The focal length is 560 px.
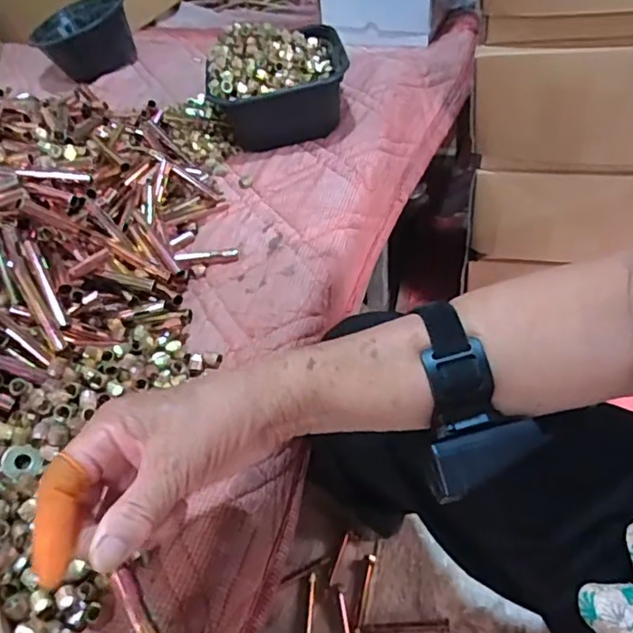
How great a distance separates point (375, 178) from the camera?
2.095ft

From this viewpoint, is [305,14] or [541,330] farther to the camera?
[305,14]

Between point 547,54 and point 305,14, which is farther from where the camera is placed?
point 305,14

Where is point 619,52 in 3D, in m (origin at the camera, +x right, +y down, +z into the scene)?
(0.351, -0.305, 0.644)

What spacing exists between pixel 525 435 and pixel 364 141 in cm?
43.2

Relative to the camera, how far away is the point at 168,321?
47.6 centimetres

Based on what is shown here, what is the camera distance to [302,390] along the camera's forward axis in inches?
12.23

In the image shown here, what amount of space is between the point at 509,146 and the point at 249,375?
23.32 inches

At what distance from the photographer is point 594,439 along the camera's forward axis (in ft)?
1.342

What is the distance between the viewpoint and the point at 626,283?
1.053 feet

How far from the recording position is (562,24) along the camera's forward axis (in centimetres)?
64.5

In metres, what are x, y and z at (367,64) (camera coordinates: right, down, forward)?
(0.070, -0.350, 0.777)

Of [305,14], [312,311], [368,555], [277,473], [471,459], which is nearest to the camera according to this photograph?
[471,459]

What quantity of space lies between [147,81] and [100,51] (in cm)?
8.6

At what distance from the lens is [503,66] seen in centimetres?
69.1

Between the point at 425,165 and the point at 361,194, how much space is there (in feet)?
0.642

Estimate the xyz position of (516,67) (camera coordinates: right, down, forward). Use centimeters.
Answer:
(24.7, -30.7, 68.7)

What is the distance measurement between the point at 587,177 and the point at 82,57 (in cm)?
75.6

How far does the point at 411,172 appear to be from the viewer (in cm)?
73.9

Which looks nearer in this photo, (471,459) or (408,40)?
(471,459)

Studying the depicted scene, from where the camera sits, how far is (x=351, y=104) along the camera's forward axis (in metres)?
0.713

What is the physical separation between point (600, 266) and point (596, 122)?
17.85 inches

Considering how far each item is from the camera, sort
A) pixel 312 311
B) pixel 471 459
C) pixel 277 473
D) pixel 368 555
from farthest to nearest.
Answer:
pixel 368 555
pixel 312 311
pixel 277 473
pixel 471 459
